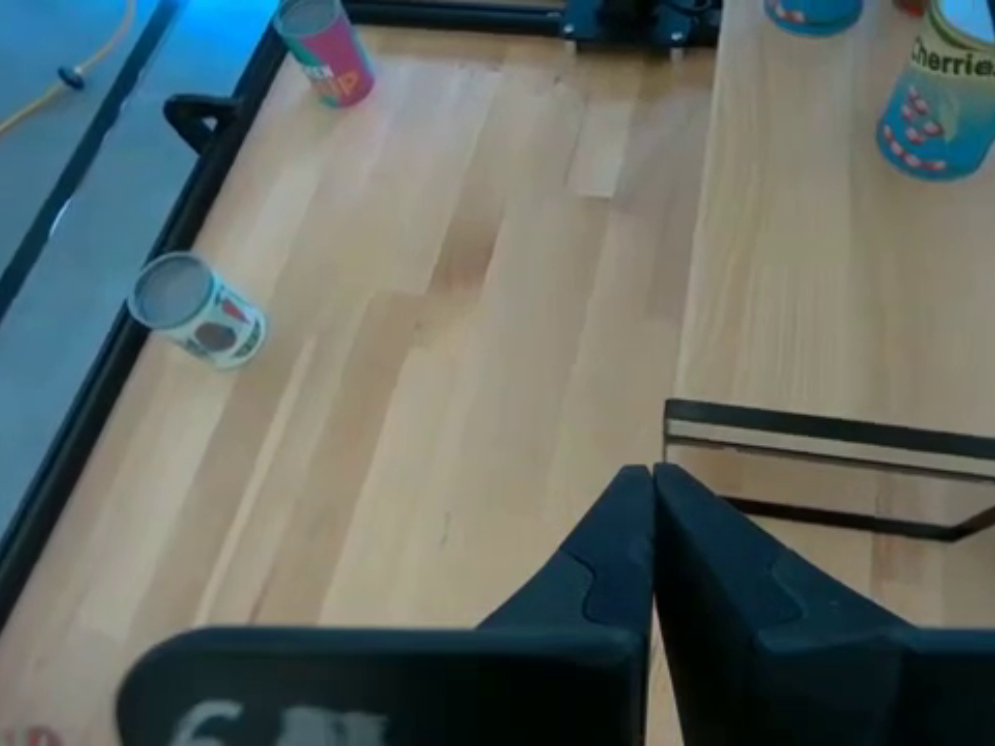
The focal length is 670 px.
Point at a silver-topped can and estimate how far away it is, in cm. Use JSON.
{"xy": [183, 303], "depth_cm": 51.0}
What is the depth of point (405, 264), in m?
0.600
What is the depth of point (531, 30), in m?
0.696
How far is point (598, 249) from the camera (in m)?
0.586
